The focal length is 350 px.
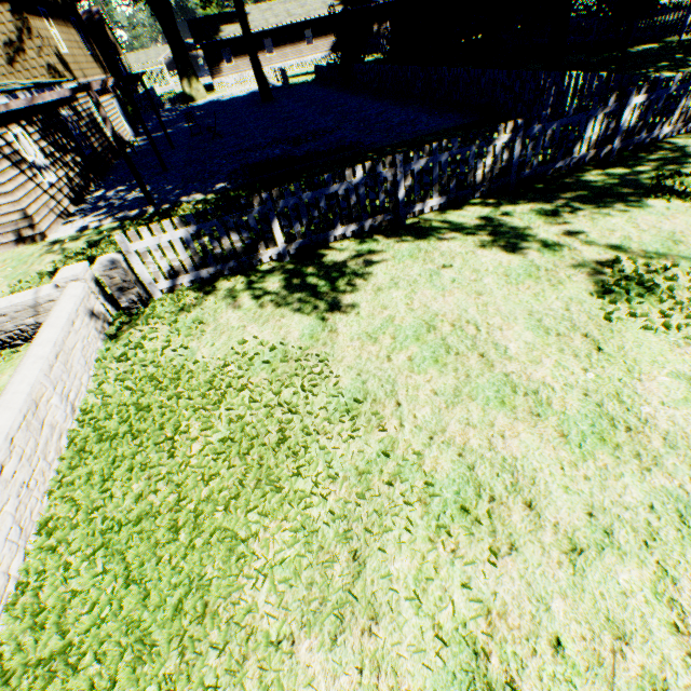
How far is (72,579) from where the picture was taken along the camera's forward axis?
122 inches

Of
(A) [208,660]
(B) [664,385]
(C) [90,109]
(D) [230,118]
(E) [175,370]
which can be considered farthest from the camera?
(D) [230,118]

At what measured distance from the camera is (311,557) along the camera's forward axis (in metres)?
2.89

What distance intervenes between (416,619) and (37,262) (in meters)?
11.7

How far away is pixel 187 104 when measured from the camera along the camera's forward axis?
3556 centimetres

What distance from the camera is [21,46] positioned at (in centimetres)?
1448

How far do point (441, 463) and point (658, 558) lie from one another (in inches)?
63.8

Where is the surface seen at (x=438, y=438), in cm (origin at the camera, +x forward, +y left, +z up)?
(348, -94, -94)

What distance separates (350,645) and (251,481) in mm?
1629

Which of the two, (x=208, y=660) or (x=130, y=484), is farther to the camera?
(x=130, y=484)

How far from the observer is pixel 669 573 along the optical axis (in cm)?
243

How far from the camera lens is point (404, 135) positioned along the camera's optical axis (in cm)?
1216

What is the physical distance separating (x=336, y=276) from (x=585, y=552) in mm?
4852

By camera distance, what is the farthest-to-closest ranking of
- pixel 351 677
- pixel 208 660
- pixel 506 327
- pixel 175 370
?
pixel 175 370 > pixel 506 327 > pixel 208 660 > pixel 351 677

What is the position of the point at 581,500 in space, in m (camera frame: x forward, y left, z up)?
(2.86, -1.95, -1.28)

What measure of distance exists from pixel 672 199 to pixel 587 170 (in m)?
1.97

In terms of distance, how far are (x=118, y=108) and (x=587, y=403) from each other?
1169 inches

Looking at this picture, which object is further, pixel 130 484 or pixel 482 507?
pixel 130 484

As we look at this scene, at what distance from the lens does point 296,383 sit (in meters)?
4.37

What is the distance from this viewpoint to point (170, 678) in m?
2.43

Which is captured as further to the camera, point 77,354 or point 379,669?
point 77,354

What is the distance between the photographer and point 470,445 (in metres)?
3.37

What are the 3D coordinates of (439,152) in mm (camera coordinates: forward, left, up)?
(10094, -2760, 5630)
